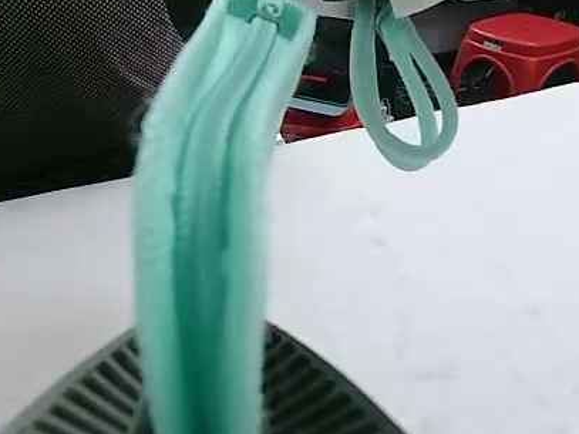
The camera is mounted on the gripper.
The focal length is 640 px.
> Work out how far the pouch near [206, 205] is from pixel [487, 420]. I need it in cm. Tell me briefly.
~23.6 cm
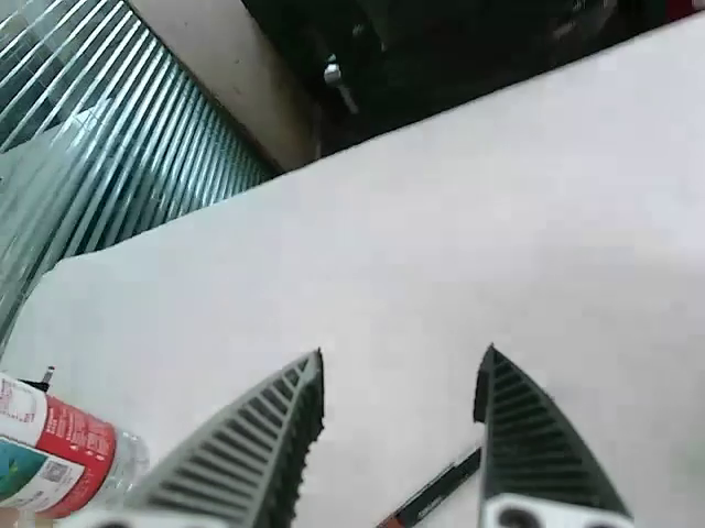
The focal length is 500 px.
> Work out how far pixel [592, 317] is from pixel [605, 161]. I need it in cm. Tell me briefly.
~13.0 cm
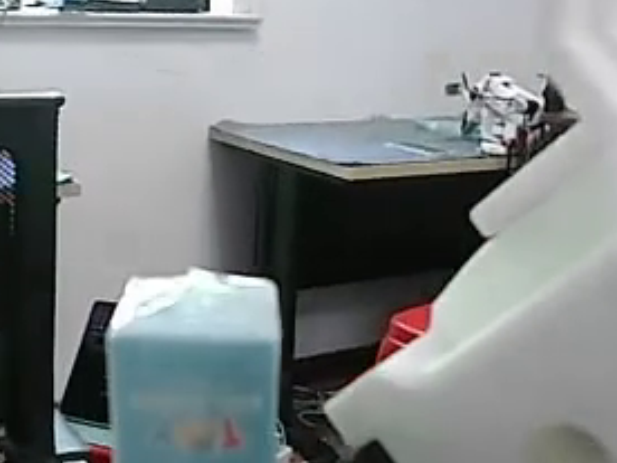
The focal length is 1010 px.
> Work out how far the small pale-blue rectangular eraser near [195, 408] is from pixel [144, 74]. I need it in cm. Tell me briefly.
~221.7 cm
